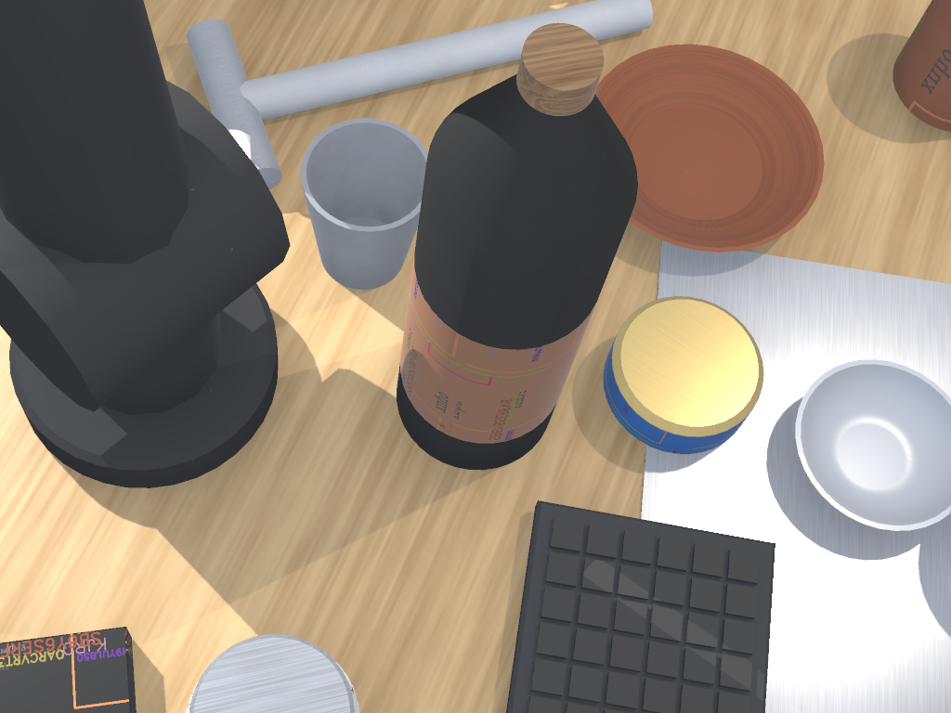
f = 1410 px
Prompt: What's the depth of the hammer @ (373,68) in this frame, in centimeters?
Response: 84.8

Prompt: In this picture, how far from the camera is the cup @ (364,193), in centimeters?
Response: 80.9

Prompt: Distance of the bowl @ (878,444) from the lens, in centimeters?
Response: 79.7

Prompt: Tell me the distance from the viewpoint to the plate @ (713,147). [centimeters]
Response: 87.2

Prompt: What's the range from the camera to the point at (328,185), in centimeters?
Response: 78.7

